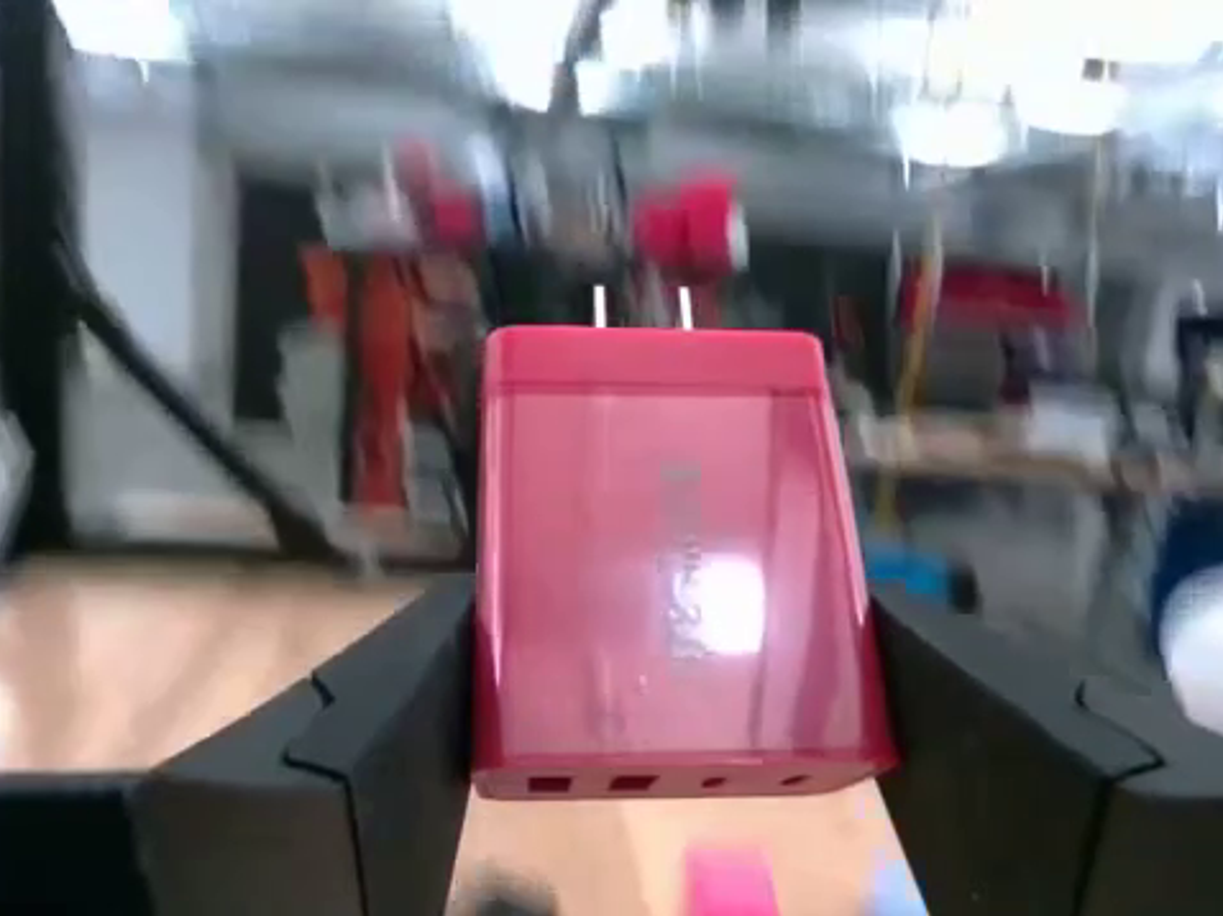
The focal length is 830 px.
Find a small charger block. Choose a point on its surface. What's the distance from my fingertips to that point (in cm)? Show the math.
Where the fingertips would meet: pixel (662, 607), depth ≈ 10.9 cm
Small charger block: pixel (676, 663), depth ≈ 8.7 cm
Forward = object depth − fingertip depth = 8.7 − 10.9 = -2.2 cm
Right of the fingertips ≈ -0.1 cm
Down from the fingertips ≈ 0.2 cm
Straight-line distance = √(forward² + right² + down²) = √((-2.2)² + (-0.1)² + 0.2²) = 2.2 cm
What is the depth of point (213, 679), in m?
0.517
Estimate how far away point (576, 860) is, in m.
0.377
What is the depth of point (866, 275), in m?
2.886
